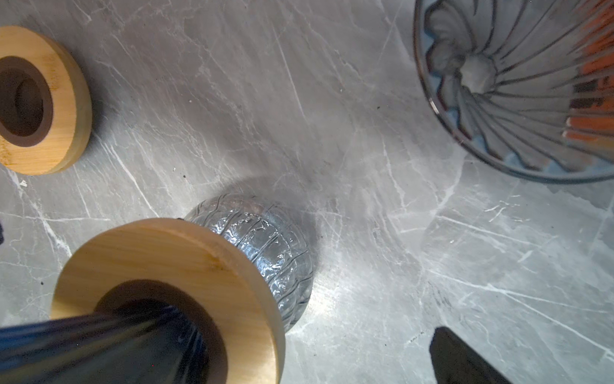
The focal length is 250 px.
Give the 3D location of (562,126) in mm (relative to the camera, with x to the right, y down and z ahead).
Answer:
(163, -39, 161)

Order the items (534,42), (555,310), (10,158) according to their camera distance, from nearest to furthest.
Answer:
(534,42) < (555,310) < (10,158)

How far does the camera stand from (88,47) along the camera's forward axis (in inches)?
7.99

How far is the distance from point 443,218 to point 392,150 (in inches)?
2.34

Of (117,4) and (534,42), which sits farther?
(117,4)

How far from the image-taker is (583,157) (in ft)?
0.315

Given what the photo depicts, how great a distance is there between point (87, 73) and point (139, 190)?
96 mm

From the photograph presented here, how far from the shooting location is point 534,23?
0.155 m

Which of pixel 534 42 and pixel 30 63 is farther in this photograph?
pixel 30 63

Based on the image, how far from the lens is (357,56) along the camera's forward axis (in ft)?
0.570

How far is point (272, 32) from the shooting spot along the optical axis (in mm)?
180

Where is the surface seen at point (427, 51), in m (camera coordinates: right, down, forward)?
(0.045, -0.049, 0.095)

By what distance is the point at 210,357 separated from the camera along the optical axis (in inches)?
3.82

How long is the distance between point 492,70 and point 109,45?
0.278 m

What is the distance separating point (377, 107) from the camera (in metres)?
0.176

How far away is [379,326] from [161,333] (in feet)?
0.540

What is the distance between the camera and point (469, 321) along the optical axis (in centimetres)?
18.7
